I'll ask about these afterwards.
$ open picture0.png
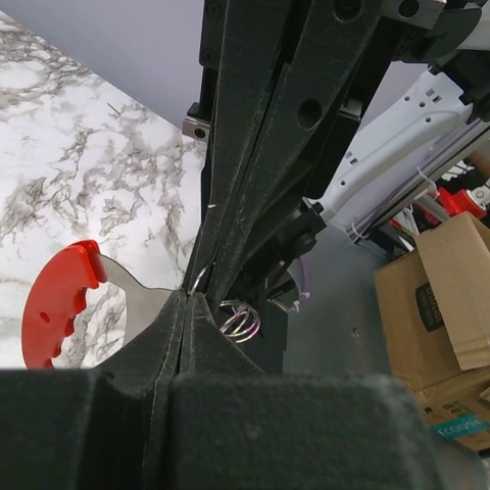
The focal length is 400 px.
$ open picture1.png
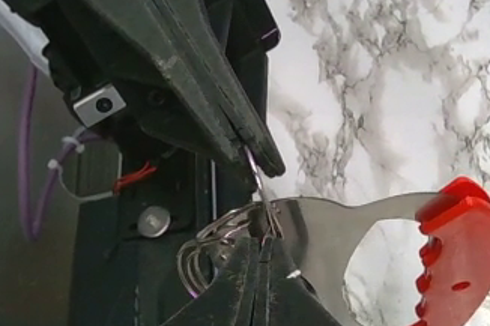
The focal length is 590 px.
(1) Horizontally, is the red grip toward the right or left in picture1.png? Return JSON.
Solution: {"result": "right"}
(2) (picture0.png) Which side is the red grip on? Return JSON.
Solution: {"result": "left"}
